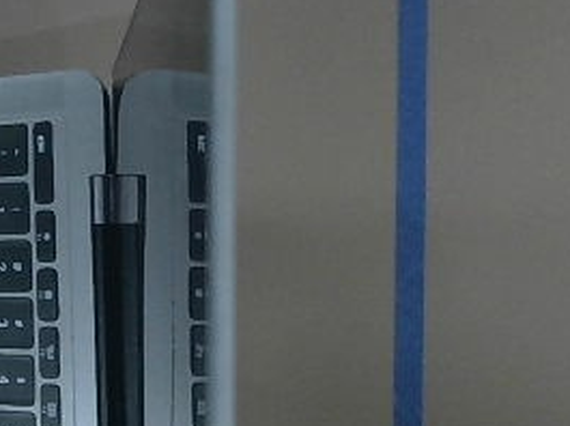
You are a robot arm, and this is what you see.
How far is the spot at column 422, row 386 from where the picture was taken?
35.9 centimeters.
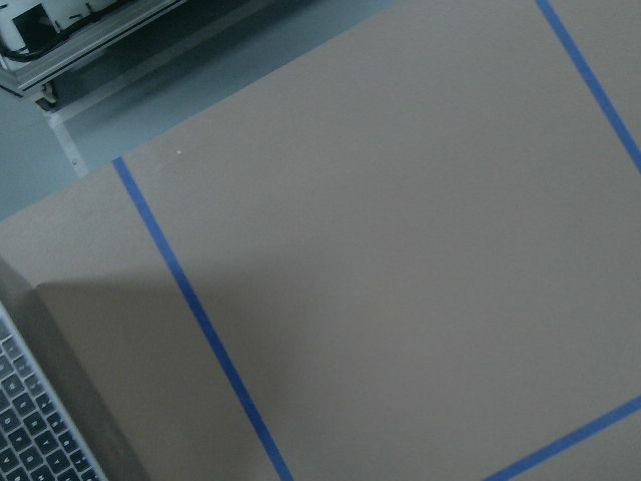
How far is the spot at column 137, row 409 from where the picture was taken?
41.0 centimeters.
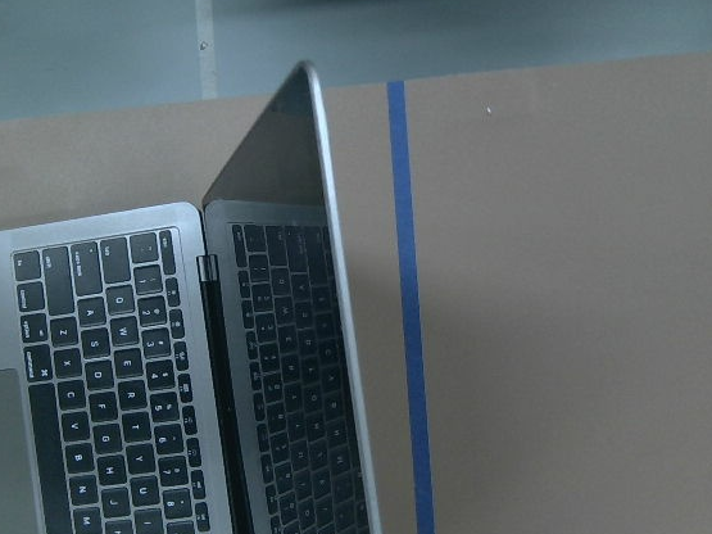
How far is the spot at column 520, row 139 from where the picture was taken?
35.4 centimeters.
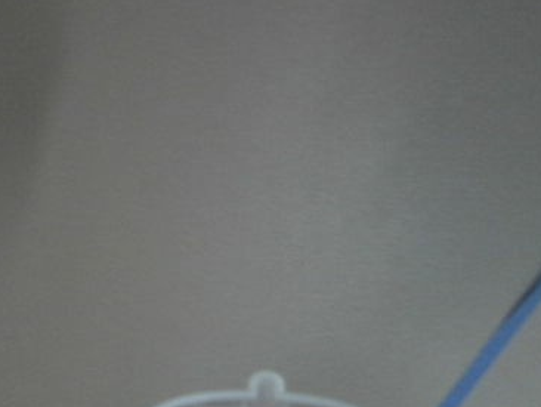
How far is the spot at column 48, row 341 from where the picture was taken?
25.3 centimeters.
